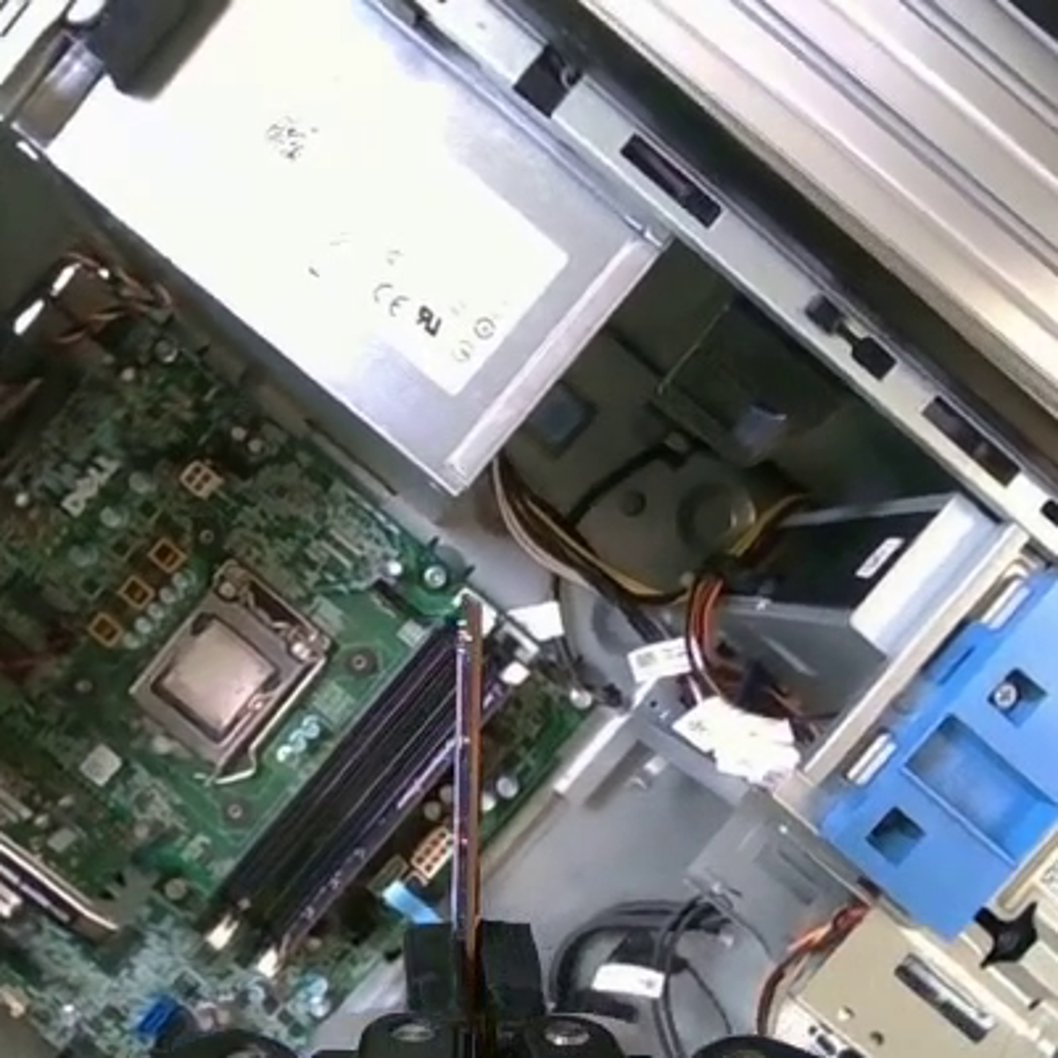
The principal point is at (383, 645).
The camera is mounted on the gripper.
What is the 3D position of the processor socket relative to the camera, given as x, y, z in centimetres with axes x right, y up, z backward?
(-5.5, -0.6, -39.2)
